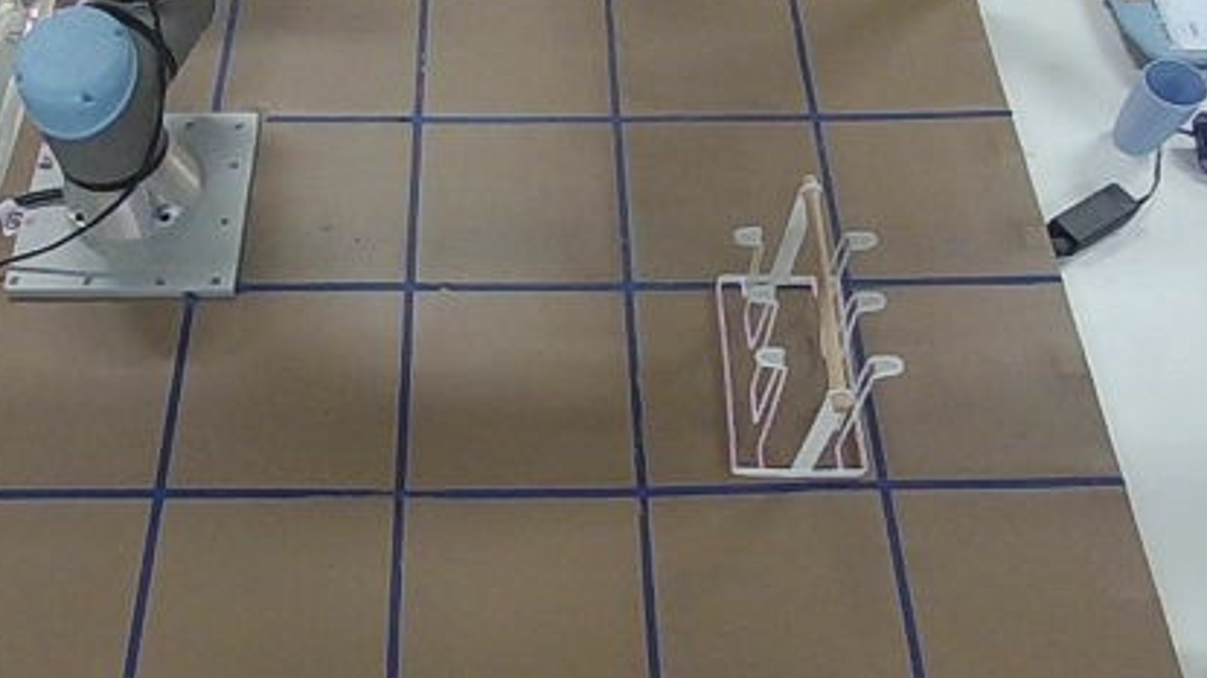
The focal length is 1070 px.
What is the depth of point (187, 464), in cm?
108.1
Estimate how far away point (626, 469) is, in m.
1.071
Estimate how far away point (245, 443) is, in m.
1.089
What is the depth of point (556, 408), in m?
1.108
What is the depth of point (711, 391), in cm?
111.5
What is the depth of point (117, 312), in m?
1.163
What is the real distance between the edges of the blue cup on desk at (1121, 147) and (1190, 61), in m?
0.125
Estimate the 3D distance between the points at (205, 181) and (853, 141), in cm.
75.6
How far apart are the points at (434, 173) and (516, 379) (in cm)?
28.8
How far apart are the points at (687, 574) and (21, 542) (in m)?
0.641
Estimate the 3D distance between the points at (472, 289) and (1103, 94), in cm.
88.9
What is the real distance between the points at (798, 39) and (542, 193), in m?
0.404
